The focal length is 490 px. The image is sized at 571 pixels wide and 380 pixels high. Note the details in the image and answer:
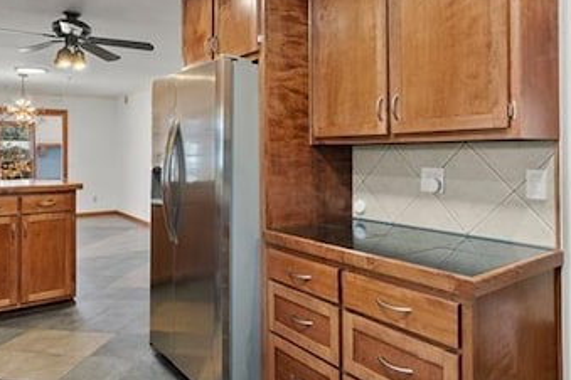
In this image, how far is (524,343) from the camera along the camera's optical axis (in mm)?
1707

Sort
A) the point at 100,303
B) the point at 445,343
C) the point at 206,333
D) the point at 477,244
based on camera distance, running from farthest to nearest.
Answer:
the point at 100,303, the point at 206,333, the point at 477,244, the point at 445,343

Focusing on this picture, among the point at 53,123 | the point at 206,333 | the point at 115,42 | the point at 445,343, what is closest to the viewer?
the point at 445,343

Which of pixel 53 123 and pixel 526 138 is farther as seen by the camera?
pixel 53 123

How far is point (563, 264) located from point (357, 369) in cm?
85

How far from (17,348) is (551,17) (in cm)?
349

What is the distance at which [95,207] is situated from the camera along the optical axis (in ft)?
31.1

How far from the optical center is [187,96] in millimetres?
2537

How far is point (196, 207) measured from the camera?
8.25 ft

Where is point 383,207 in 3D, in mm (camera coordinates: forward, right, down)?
(2596, 517, 85)

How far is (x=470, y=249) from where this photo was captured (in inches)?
74.9

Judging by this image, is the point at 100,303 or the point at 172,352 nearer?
the point at 172,352

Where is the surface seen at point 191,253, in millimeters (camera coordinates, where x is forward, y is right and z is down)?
(2585, -496, 322)

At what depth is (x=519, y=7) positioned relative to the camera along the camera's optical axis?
5.16ft

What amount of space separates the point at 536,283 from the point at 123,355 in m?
2.42

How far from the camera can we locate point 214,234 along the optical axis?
238 centimetres

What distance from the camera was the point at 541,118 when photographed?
1702 millimetres

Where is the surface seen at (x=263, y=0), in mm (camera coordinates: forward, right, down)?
(2328, -109, -940)

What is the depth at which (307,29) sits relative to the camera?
8.07ft

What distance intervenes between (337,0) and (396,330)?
1506 millimetres

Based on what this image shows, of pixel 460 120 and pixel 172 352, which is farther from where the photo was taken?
pixel 172 352

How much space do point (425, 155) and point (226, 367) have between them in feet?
4.58

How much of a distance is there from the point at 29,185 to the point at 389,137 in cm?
303
